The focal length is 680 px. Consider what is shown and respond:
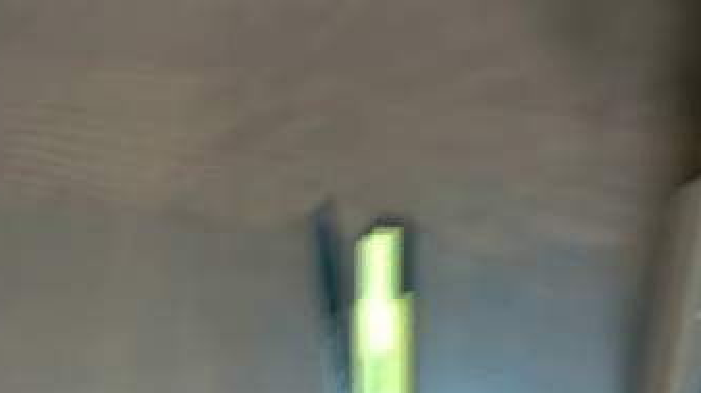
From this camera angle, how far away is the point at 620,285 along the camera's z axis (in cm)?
31.8

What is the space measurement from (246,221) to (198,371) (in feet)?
0.29

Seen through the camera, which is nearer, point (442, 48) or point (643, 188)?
point (643, 188)

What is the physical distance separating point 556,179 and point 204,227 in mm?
196

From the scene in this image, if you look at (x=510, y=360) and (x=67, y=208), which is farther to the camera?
(x=67, y=208)

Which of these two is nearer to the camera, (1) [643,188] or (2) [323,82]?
(1) [643,188]

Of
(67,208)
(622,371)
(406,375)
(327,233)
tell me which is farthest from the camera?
(67,208)

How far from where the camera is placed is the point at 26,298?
42.6 cm

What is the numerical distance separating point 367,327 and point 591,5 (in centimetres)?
19.7

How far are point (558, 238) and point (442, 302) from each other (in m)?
0.07

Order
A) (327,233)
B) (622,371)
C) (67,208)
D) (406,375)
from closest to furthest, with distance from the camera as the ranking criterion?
(622,371), (406,375), (327,233), (67,208)

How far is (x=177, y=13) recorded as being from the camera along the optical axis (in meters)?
0.41

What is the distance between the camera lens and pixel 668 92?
1.047ft

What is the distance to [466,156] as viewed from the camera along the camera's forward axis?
347 millimetres

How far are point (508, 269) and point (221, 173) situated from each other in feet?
0.56

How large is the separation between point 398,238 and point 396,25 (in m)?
0.12

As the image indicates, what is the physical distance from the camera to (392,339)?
337 millimetres

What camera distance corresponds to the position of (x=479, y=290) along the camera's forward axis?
339mm

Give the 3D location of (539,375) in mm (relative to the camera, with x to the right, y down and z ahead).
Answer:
(93, 88, 327)

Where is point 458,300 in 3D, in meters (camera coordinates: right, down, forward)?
(0.056, 0.053, 0.342)

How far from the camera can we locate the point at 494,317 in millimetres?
336

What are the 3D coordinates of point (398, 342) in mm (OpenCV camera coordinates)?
(24, 73, 336)

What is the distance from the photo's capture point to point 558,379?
32.4 cm
